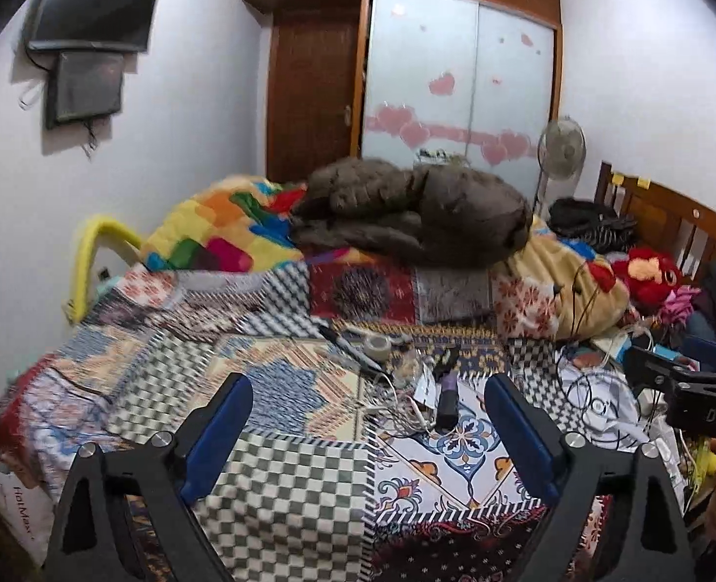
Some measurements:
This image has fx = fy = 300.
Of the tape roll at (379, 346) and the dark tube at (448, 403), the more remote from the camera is the tape roll.
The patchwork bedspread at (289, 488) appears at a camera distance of 251 mm.
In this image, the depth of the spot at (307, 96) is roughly 2341 mm.
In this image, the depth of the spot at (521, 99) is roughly 1711 mm.
